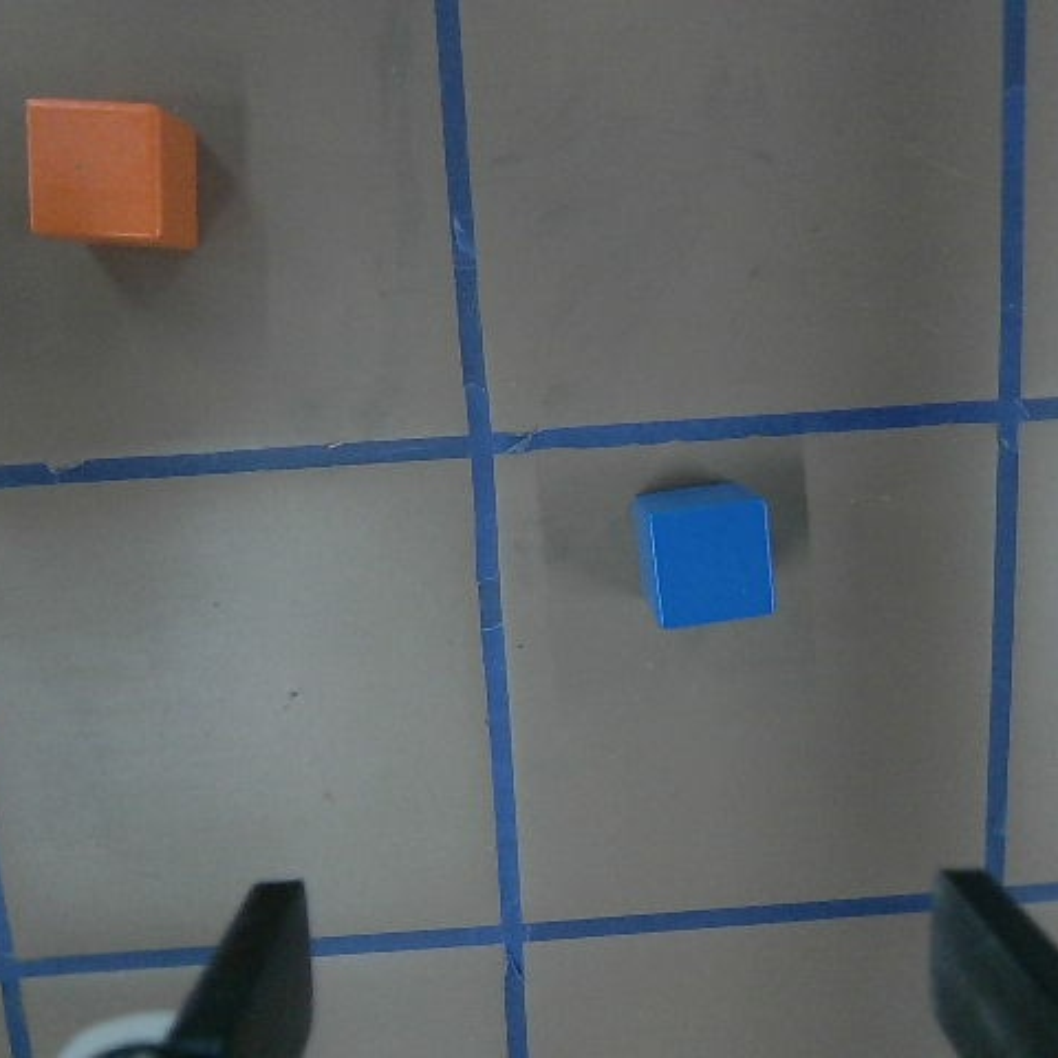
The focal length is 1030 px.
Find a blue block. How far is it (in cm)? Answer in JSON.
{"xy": [706, 538], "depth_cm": 41.3}
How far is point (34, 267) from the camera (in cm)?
43.2
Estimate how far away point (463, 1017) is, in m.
0.50
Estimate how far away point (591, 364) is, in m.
0.45
